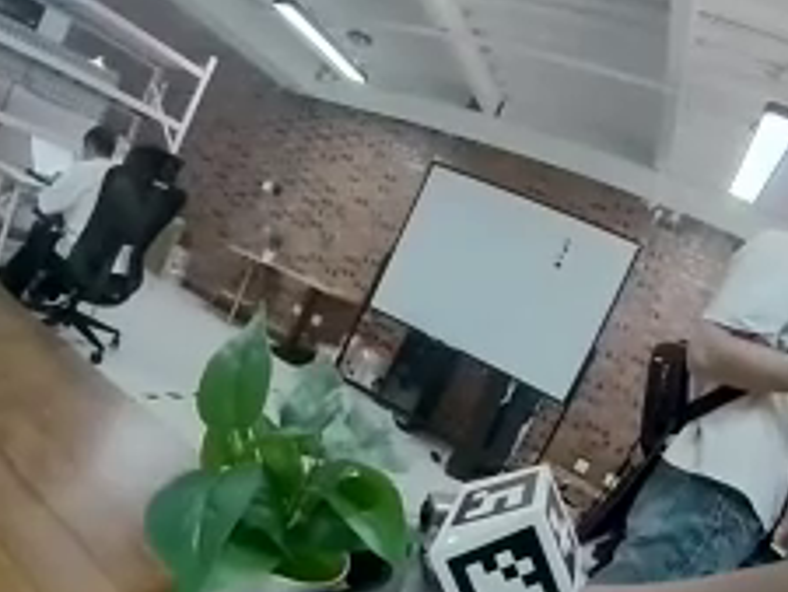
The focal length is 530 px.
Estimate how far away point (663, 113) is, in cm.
276.0
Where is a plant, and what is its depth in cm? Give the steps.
Pixel: (292, 492)
Endpoints: (234, 340), (288, 576)
Size in pixels = √((288 − 234)² + (576 − 340)²) = 242 px
True size ≈ 14.8 cm
Distance = focal length × true size ÷ size in pixels = 530 × 14.8 ÷ 242 = 32.4 cm
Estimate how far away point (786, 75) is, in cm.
200.7
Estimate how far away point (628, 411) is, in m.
3.604
